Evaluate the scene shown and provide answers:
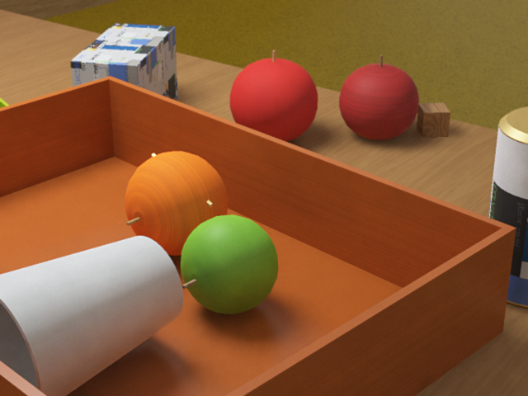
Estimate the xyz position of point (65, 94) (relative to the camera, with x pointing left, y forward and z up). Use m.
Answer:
(0.164, 0.818, 0.085)

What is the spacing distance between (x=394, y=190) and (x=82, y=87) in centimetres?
30.8

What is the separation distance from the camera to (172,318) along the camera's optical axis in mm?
592

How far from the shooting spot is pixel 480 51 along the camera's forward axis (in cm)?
391.8

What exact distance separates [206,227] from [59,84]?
488 millimetres

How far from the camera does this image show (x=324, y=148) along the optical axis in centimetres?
90.2

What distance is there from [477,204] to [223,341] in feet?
0.917

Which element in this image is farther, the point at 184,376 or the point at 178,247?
the point at 178,247

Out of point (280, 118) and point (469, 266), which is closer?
point (469, 266)

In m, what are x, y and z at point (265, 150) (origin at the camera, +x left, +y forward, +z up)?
(-0.001, 0.732, 0.035)

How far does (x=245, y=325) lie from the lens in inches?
24.98

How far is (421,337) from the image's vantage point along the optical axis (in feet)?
1.830

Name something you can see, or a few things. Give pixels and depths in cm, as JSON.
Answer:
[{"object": "cube", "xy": [433, 120], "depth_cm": 91.7}]

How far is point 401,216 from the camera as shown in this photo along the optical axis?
0.656 m

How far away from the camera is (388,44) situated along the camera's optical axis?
400.6cm

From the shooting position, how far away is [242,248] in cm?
61.3

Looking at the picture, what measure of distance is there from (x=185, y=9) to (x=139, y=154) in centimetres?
372.6

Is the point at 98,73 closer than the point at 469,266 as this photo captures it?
No
